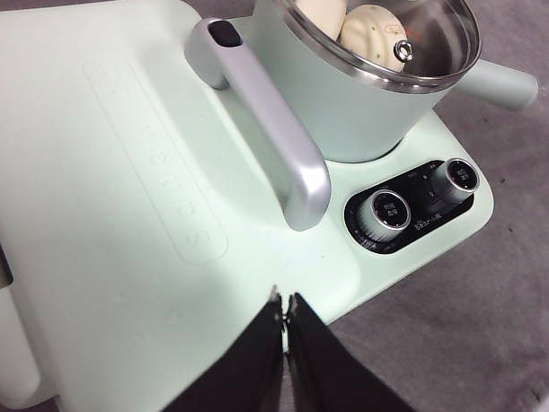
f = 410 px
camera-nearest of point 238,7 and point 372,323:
point 372,323
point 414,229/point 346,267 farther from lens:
point 414,229
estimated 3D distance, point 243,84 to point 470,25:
19 cm
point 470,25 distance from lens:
30 cm
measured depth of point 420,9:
33 cm
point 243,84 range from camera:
23 cm
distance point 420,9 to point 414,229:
18 cm
